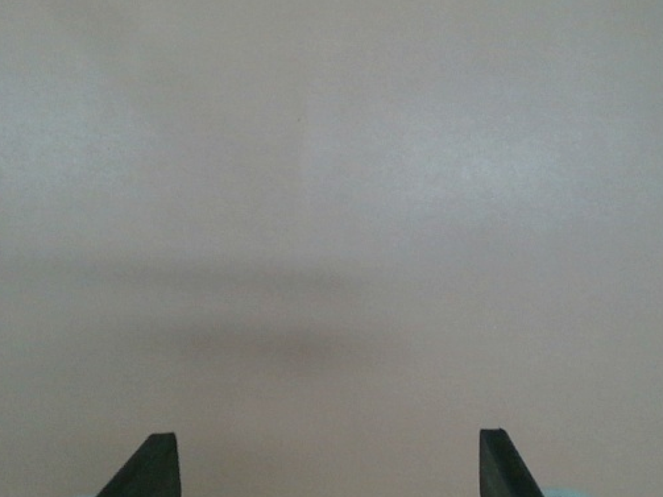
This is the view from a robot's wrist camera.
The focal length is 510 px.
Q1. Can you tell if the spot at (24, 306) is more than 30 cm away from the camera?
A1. yes

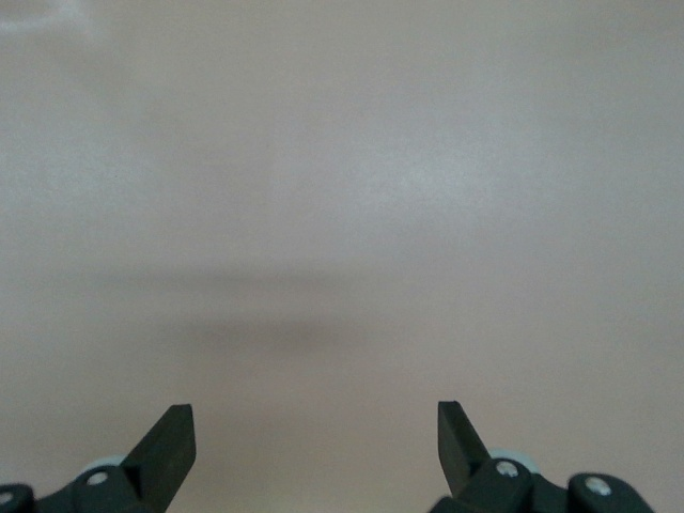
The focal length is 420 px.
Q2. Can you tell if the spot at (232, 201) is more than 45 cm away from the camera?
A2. yes

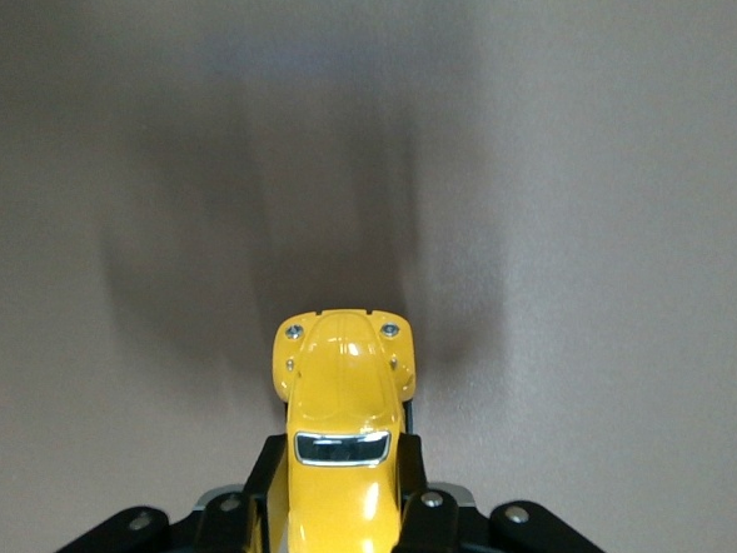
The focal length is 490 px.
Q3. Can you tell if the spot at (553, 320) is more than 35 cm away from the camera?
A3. no

